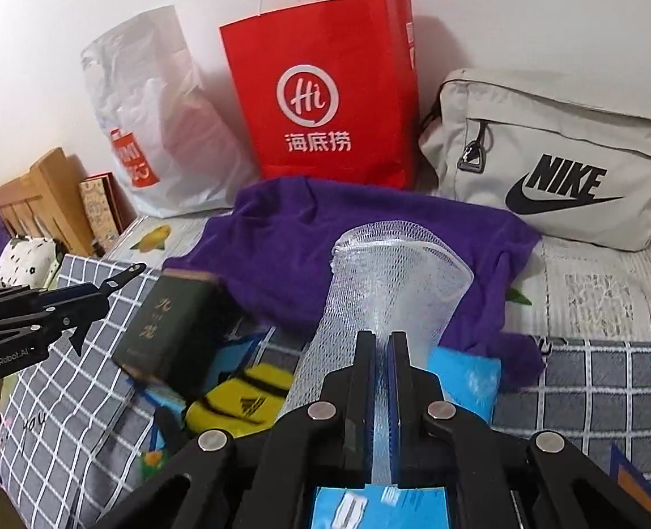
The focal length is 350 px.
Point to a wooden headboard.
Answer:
(39,195)

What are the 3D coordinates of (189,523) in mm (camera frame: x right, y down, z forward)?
(-26, 45, 46)

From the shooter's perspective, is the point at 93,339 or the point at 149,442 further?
the point at 93,339

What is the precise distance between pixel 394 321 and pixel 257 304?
0.681ft

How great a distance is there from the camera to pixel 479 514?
0.043m

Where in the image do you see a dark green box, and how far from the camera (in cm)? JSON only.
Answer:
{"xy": [170, 326], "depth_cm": 29.7}

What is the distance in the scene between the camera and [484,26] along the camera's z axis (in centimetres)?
36.2

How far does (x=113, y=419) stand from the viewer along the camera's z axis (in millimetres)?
288

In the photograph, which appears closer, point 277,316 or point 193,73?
point 277,316

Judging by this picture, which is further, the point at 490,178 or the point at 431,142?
the point at 431,142

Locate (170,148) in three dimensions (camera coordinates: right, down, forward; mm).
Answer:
(-220, -155, 432)

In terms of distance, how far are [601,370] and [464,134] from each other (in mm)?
300

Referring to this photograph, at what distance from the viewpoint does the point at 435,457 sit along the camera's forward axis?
0.213ft

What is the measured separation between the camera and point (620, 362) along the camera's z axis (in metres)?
0.213

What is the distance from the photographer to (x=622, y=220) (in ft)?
0.955

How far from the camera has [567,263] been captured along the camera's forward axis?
1.053 ft

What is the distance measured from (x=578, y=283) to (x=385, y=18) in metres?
0.356

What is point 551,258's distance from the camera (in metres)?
0.332

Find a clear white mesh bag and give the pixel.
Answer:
[396, 269]

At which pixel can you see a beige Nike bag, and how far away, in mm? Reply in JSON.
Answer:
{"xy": [561, 161], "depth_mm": 304}
